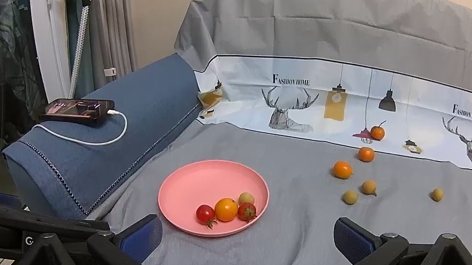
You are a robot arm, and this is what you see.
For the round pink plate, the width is 197 millimeters.
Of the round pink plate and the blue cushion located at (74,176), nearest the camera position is the blue cushion.
